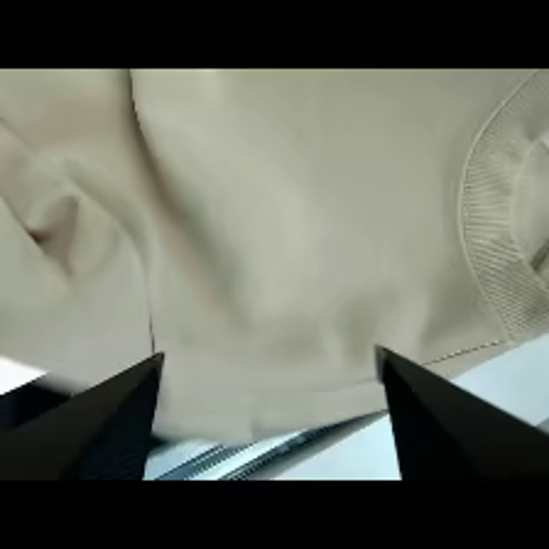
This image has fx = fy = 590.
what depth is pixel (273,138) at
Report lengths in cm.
About 29.4 cm
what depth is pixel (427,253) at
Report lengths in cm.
About 32.6 cm
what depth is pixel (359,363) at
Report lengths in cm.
About 32.3 cm
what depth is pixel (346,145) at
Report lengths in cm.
About 30.7 cm
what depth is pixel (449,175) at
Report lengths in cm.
About 32.5 cm
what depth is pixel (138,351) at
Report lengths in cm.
About 29.8 cm
